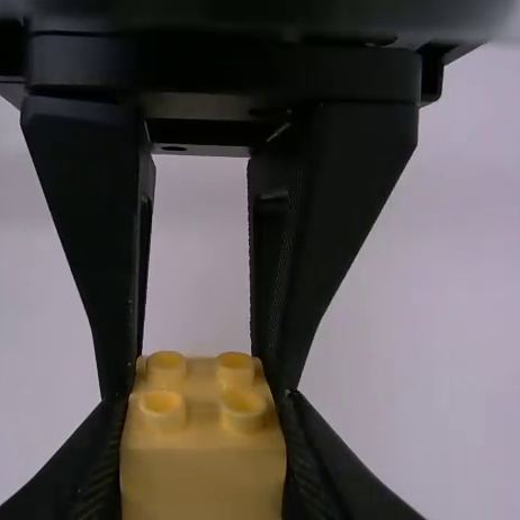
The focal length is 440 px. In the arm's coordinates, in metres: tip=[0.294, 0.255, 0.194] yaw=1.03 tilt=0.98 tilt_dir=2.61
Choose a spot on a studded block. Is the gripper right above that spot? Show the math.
Studded block: pixel (203, 475)
Going straight down, the gripper lands at: (201, 416)
Offset right in the picture: about 0.000 m
Offset up in the picture: about -0.012 m
Picture right, in the arm's axes = (cos(yaw), sin(yaw)) = (cos(1.03), sin(1.03)) = (0.515, 0.857)
Picture up, in the arm's axes = (-sin(yaw), cos(yaw)) = (-0.857, 0.515)
Move = offset right * picture right + offset up * picture up = 0.000 * (0.515, 0.857) + (-0.012) * (-0.857, 0.515) = (0.010, -0.006) m
Goal = tip + move = (0.294, 0.255) + (0.010, -0.006) = (0.304, 0.249) m
Distance to move = sqrt(0.010^2 + (-0.006)^2) = 0.012 m
Lined up (within 0.02 m)? 0.012 < 0.02, so yes
